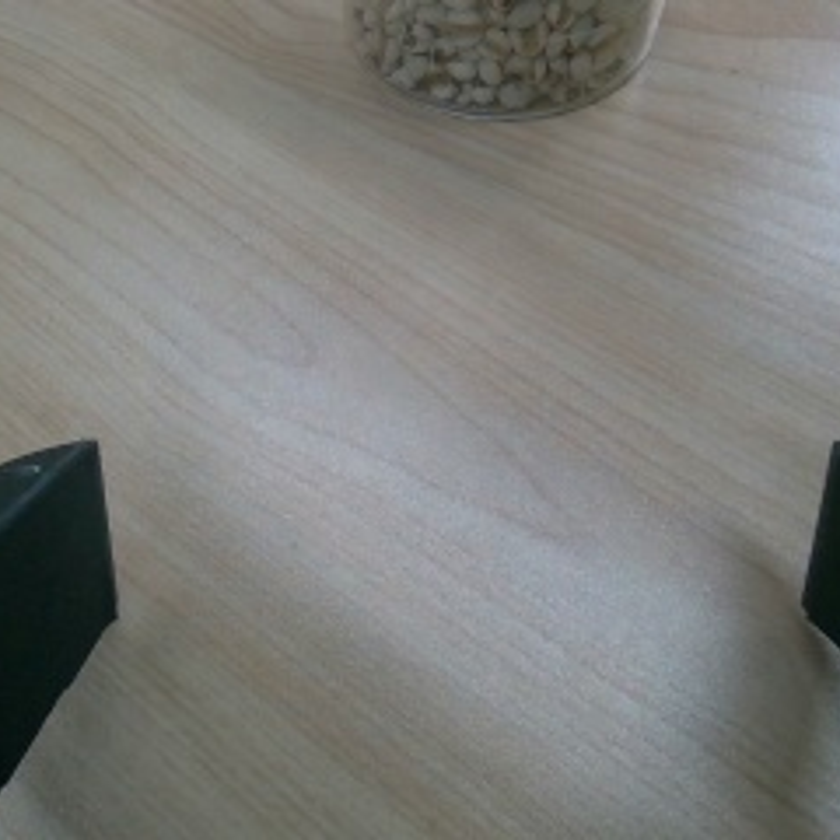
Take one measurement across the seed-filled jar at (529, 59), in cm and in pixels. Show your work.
Physical size ~ 7.5 cm
Opposite edges: (358, 59), (645, 59)
Size in the image = 645 - 358 = 287 px
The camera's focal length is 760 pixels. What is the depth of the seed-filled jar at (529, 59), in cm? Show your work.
Depth = focal length * physical size / size in the image = 760 * 7.5 / 287 = 19.9 cm
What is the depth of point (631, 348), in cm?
16.0
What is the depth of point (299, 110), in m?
0.202
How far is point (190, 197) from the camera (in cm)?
18.8
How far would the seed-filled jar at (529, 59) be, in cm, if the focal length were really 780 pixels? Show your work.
Depth = focal length * physical size / size in the image = 780 * 7.5 / 287 = 20.4 cm
